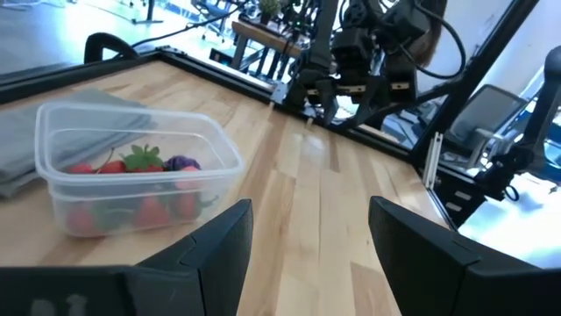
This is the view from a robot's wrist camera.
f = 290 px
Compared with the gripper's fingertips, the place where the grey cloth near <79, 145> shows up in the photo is higher.
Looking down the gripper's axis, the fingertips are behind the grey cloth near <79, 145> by 7.6 inches.
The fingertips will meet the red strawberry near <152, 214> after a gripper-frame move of 5.3 inches to the left, 3.3 inches down and 5.4 inches forward.
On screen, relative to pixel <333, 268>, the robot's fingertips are higher.
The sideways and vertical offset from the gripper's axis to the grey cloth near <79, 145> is 9.1 inches to the left and 1.3 inches down.
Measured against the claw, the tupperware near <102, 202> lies left.
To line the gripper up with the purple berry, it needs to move 5.1 inches to the left.
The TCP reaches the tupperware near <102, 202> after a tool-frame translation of 6.2 inches to the left, 2.1 inches down and 4.1 inches forward.
